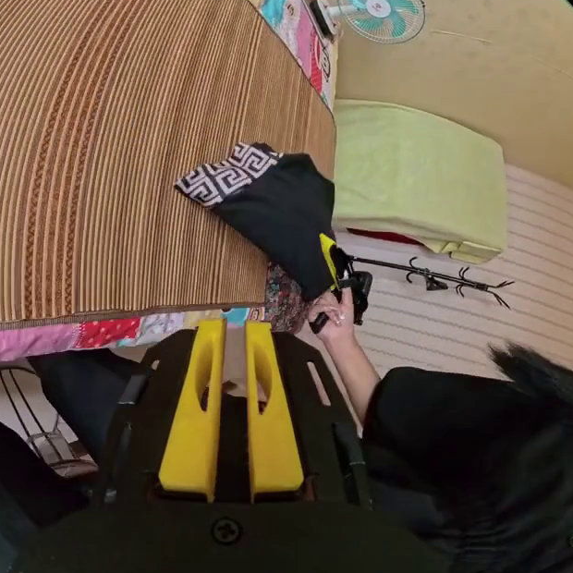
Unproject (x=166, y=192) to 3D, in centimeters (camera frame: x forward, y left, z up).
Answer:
(36.2, 17.6, 15.0)

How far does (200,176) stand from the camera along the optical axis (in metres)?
0.393

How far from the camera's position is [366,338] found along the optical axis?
219.3cm

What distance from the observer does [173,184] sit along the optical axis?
1.214 ft

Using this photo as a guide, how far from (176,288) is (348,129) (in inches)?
77.34

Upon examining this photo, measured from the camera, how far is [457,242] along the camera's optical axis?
1723 millimetres

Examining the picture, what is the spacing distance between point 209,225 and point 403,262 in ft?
6.318

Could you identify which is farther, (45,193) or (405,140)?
(405,140)

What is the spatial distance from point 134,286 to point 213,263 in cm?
18.5

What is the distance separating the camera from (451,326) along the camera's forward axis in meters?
1.915

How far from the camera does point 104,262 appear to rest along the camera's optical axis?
0.280 m

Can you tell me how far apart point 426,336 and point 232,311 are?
1.949m

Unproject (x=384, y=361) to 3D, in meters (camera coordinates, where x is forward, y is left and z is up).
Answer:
(2.134, -0.860, -0.618)

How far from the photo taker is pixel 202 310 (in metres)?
0.475

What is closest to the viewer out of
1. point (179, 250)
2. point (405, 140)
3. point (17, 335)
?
point (17, 335)

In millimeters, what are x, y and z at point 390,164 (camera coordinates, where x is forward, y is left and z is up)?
(1733, -760, 874)

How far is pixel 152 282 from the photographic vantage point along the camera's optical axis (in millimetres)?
358

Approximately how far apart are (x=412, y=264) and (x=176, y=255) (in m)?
2.008

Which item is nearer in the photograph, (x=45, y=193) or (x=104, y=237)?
(x=45, y=193)

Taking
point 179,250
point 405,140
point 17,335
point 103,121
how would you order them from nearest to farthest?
point 17,335 < point 103,121 < point 179,250 < point 405,140

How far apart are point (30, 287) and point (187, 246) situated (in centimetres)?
25.9

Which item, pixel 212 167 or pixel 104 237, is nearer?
pixel 104 237

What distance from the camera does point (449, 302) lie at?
192.4cm
